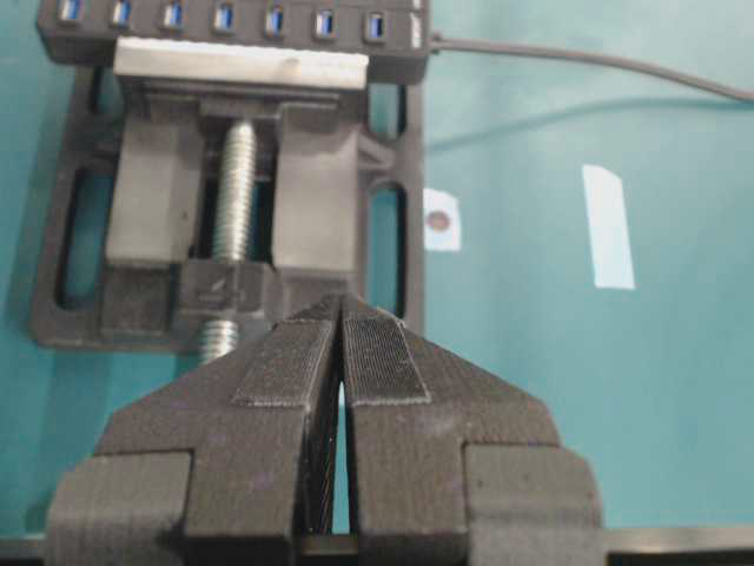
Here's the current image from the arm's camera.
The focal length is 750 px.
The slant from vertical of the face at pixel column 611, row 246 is 90 degrees.
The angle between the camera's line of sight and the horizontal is 68 degrees.
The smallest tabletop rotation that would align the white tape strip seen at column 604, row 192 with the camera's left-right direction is 90 degrees.
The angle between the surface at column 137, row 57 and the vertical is 89 degrees.
